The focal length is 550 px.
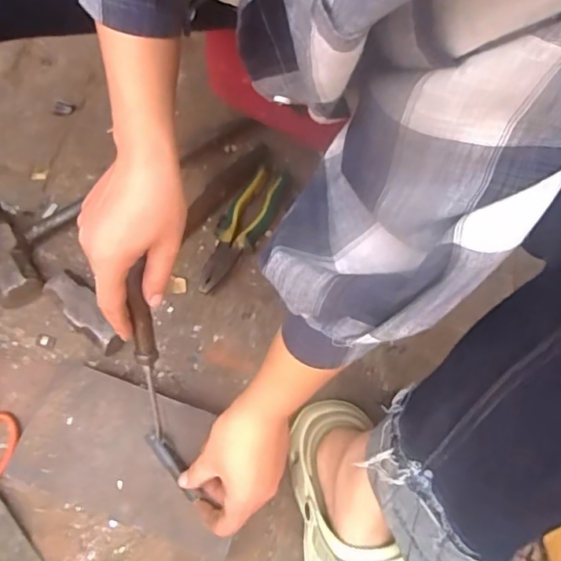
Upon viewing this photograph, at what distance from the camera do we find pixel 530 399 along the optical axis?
0.315 m

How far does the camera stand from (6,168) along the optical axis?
69.5 cm

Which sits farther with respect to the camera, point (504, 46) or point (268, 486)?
point (268, 486)

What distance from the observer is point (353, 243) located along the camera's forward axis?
0.339m

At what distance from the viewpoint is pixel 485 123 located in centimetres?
24.3

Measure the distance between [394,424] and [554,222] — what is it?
212 mm

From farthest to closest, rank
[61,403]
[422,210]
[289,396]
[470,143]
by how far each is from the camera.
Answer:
1. [61,403]
2. [289,396]
3. [422,210]
4. [470,143]

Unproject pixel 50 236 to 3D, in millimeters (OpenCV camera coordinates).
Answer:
(-282, -55, 661)

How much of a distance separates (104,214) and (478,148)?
0.257m

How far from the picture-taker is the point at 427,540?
16.02 inches

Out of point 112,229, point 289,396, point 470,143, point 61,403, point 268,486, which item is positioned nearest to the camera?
point 470,143

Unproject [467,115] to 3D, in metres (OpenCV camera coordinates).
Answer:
(0.081, -0.072, 0.241)

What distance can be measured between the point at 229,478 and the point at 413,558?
147 mm

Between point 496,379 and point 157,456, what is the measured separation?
12.68 inches

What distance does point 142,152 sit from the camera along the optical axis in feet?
1.250

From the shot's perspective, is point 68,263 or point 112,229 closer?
point 112,229

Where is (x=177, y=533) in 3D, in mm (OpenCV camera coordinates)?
(-94, 225, 522)

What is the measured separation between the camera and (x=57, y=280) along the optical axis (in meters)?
0.609

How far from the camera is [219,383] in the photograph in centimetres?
62.9

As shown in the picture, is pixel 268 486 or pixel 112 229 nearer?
pixel 112 229

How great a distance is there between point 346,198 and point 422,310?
80 millimetres

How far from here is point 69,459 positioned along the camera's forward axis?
0.528 metres

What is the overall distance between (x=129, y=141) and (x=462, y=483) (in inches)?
12.57
